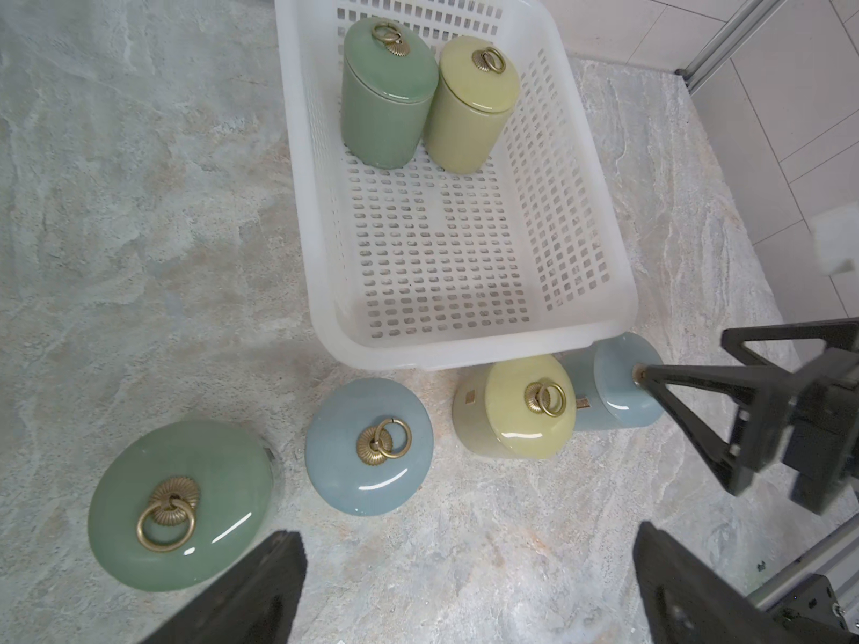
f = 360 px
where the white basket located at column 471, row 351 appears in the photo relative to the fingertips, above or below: above
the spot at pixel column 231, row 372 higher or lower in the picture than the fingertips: higher
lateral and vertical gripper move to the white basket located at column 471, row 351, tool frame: 0.1 centimetres to the left / 3.5 centimetres down
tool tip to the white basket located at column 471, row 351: 16.1 centimetres
